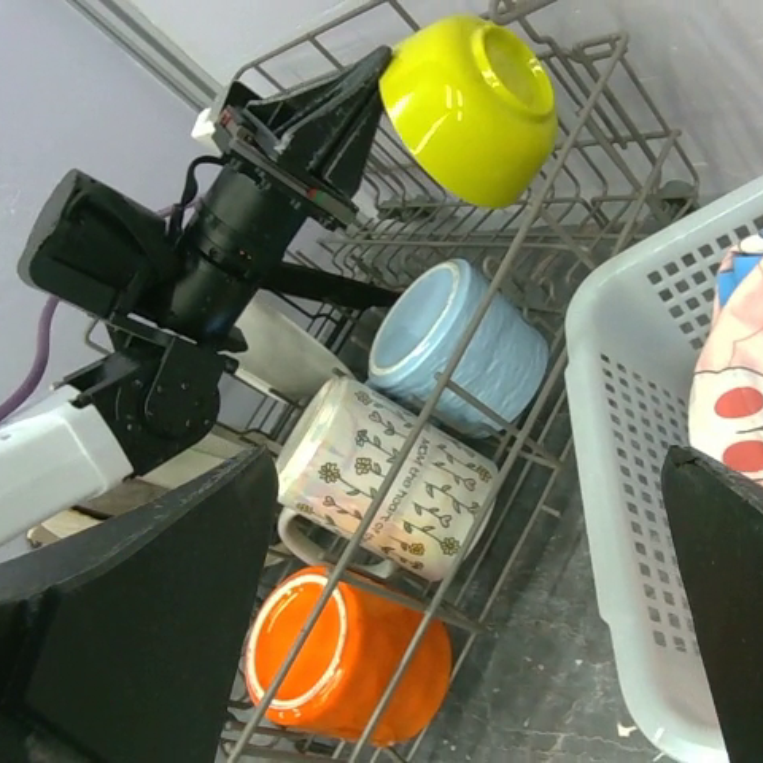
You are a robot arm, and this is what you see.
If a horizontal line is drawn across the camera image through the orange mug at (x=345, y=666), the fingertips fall above it.
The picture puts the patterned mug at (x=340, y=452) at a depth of 384 mm.
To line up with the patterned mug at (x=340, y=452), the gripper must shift left.
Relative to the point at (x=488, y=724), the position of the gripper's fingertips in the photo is higher.
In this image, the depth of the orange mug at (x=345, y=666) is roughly 347 mm.
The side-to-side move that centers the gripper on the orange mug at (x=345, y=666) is 64 mm to the left.
